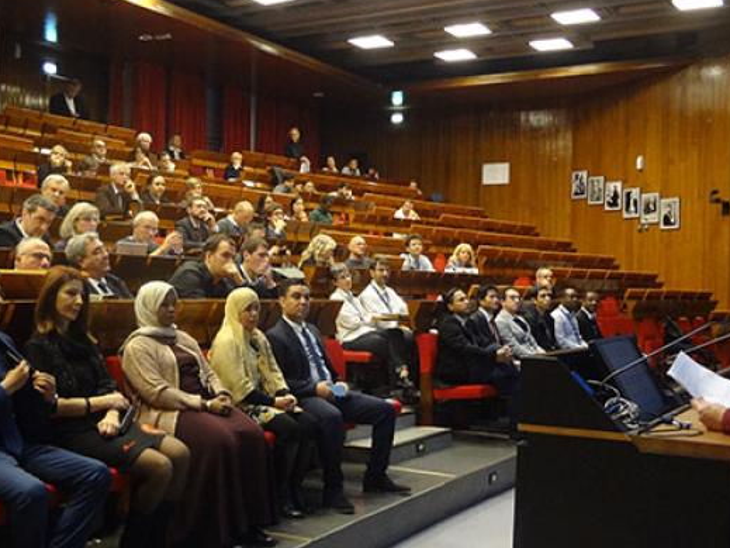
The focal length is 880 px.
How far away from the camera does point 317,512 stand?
3.66 metres

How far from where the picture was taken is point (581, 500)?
234 cm

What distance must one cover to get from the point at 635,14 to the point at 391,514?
8638 millimetres

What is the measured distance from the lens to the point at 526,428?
7.94ft

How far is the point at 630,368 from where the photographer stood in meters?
2.52

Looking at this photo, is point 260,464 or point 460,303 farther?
point 460,303

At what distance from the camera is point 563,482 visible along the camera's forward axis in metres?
2.37

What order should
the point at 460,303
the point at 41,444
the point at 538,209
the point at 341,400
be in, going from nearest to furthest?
1. the point at 41,444
2. the point at 341,400
3. the point at 460,303
4. the point at 538,209

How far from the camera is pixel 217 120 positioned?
14256mm

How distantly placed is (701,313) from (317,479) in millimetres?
6809

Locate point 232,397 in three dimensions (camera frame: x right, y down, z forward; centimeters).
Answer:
(-54, 50, 361)

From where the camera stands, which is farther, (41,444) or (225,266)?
(225,266)

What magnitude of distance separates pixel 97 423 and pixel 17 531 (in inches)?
20.9

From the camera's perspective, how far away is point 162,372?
3291 millimetres

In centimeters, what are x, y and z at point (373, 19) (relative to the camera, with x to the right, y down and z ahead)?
(11, -331, 1142)

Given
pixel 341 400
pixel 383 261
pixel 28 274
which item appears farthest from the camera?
pixel 383 261

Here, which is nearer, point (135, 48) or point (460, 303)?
point (460, 303)

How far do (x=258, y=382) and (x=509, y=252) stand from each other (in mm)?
6908

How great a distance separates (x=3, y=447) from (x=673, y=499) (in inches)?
76.7

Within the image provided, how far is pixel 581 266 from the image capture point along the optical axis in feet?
36.9

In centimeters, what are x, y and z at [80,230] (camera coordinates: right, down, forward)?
(-149, -23, 471)

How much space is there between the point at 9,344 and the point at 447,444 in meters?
2.92

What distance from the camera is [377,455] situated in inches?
160
